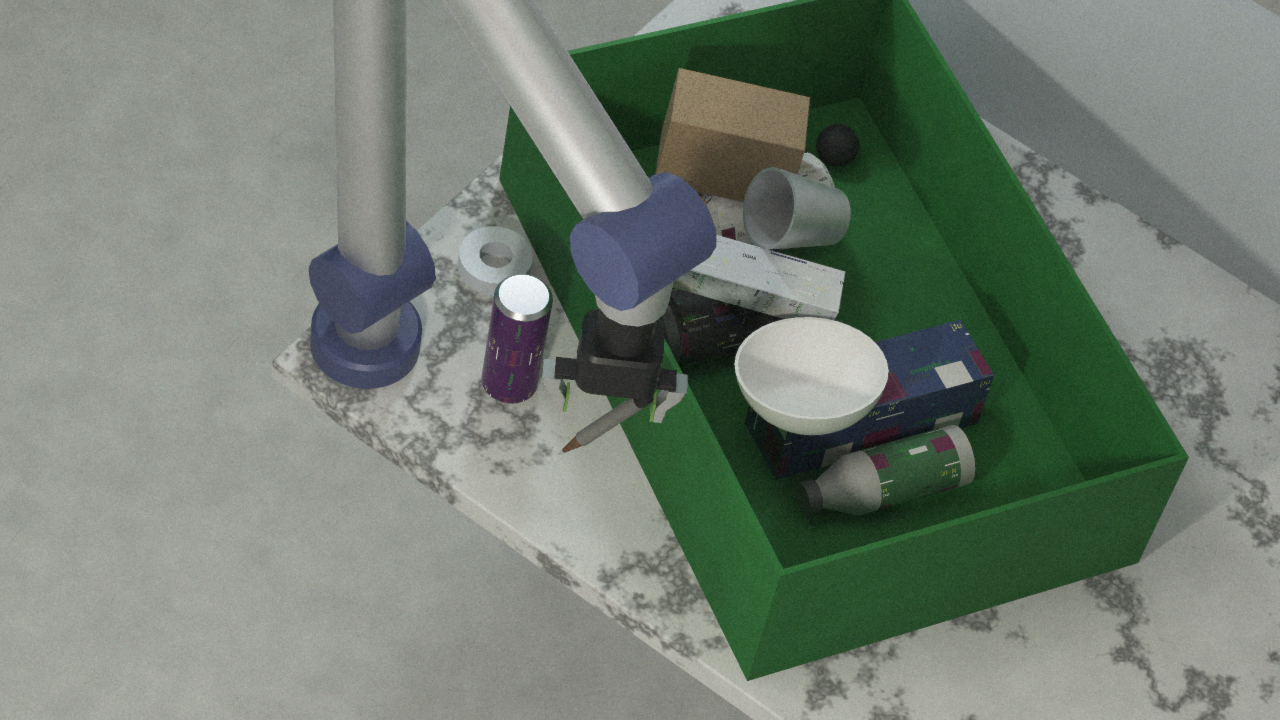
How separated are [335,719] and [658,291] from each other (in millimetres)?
1141

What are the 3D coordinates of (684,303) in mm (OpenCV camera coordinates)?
(41, -52, 2811)

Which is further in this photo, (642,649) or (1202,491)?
(642,649)

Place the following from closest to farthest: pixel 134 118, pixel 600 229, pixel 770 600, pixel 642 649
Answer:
pixel 600 229 → pixel 770 600 → pixel 642 649 → pixel 134 118

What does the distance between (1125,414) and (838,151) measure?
44.2cm

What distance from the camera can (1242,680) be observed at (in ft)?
8.963

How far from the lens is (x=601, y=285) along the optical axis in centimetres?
236.1

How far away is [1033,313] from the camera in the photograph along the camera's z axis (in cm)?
285.6

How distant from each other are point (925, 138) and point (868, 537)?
44.0 cm

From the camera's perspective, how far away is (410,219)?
3.789 metres

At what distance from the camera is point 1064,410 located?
2845mm

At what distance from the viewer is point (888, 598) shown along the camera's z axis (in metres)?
2.644

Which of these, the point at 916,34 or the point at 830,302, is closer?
the point at 830,302

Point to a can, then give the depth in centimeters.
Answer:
(516, 338), 272.5 centimeters

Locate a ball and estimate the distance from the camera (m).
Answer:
(837,145), 3.004 m

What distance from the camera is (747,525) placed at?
2.569 m

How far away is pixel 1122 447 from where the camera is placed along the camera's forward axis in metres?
2.758

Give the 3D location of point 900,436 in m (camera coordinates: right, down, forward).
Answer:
(0.242, 0.071, 2.821)

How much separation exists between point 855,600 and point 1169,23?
26.02 inches
